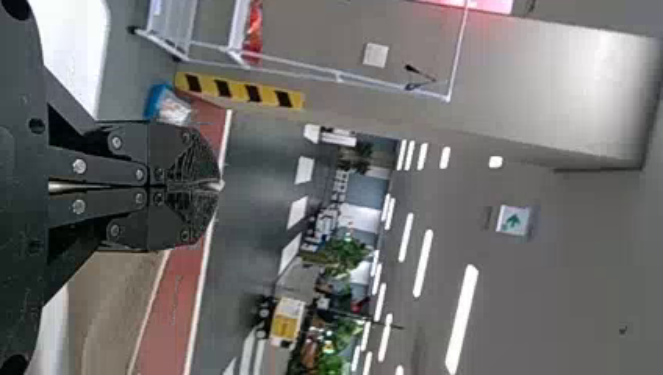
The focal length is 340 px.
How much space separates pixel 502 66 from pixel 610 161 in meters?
0.813

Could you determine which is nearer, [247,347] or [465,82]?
[465,82]

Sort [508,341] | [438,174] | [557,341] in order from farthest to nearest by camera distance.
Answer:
[438,174]
[508,341]
[557,341]

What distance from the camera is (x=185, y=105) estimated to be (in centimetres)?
194.7

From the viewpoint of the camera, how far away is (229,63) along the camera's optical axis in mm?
1951

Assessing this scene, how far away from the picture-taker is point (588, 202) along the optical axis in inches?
85.84

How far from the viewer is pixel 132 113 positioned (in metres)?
1.748

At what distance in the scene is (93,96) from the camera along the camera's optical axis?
48.3cm

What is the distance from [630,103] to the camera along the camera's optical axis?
179.2 centimetres

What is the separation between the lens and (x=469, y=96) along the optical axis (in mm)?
1865

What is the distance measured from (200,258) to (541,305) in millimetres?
2772

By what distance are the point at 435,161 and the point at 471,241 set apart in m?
3.107

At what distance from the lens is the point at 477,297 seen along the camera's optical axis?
141.84 inches

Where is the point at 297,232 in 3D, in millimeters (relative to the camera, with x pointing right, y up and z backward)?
(-796, -1086, -8011)

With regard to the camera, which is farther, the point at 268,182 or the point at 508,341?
the point at 268,182

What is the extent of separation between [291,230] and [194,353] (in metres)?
4.046

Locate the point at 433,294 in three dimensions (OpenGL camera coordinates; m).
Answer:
(1.585, -1.684, -5.235)

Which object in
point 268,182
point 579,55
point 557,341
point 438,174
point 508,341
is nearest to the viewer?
point 579,55

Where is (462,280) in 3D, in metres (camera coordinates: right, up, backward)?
(1.620, -1.175, -4.192)

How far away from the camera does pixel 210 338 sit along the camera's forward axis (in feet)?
11.757

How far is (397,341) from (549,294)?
17.656 feet

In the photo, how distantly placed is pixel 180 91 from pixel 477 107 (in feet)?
6.023
